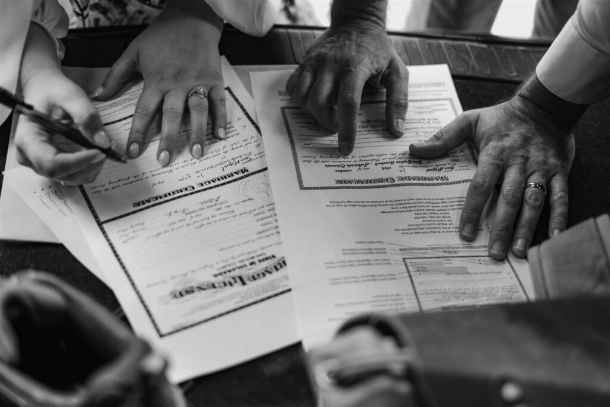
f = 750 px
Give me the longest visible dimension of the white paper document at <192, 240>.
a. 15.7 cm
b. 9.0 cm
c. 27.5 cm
c
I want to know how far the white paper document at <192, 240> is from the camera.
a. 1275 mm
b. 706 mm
b
